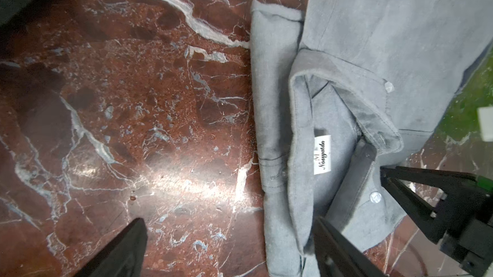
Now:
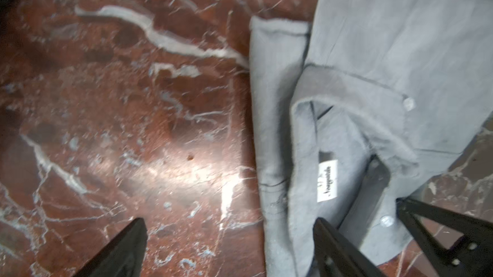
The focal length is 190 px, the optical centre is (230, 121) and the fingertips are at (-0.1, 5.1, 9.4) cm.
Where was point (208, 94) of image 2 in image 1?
[233, 80]
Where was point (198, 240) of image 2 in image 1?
[212, 222]
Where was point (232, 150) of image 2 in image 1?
[249, 135]
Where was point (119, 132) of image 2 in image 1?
[152, 106]
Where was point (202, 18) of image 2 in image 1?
[233, 12]
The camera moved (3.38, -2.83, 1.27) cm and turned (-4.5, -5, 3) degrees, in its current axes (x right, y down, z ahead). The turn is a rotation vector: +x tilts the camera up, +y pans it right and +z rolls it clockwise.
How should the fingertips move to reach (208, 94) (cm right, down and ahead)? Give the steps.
Same point in image 1: (233, 80)
Lens distortion: small
Without the rotation = (233, 80) rotated by (4.5, 5, -3) degrees = (247, 63)
Disparity in x = 247 - 208 = 39 px
Pixels from centre = 247 - 230 = 17 px
Depth = (focal length * move right - pixels from centre * move ahead) / disparity = (190 * 3.38 - 17 * 1.27) / 39 = (642.2 - 21.59) / 39 = 620.61 / 39 = 15.9 cm
Right of the camera ≈ -1.8 cm
Down from the camera ≈ -2.1 cm
From the fingertips = (right, down, depth) - fingertips = (-1.8, -2.1, 15.9) - (-0.1, 5.1, 9.4) = (-1.7, -7.2, 6.5) cm
Between the fingers? no
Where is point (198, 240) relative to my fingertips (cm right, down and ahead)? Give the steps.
Same point in image 1: (212, 222)
Lens distortion: small
Without the rotation = (212, 222) rotated by (4.5, 5, -3) degrees = (234, 204)
Disparity in x = 234 - 198 = 36 px
Pixels from centre = 234 - 230 = 4 px
Depth = (focal length * move right - pixels from centre * move ahead) / disparity = (190 * 3.38 - 4 * 1.27) / 36 = (642.2 - 5.08) / 36 = 637.12 / 36 = 17.7 cm
Right of the camera ≈ -2.9 cm
Down from the camera ≈ 10.4 cm
From the fingertips = (right, down, depth) - fingertips = (-2.9, 10.4, 17.7) - (-0.1, 5.1, 9.4) = (-2.8, 5.3, 8.3) cm
Between the fingers? no
